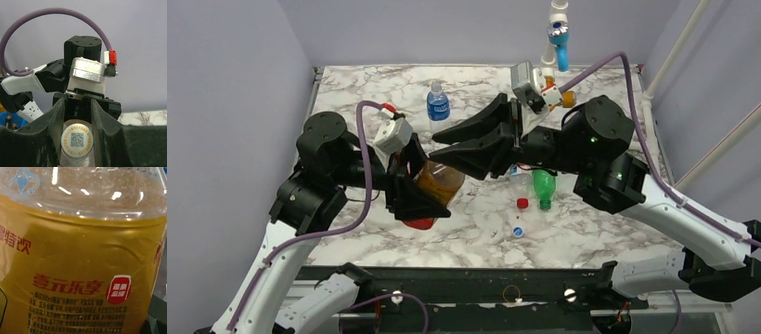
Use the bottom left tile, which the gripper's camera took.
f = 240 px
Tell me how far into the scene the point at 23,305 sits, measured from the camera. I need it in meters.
It's roughly 0.078 m from the lens.
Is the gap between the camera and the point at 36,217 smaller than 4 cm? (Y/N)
N
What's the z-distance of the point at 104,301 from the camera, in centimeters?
7.7 cm, roughly.
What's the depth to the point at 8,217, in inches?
2.8 in from the camera.
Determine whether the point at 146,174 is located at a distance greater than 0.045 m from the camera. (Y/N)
Y
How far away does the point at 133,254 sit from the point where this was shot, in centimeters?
The point at 133,254 sits about 7.3 cm away.
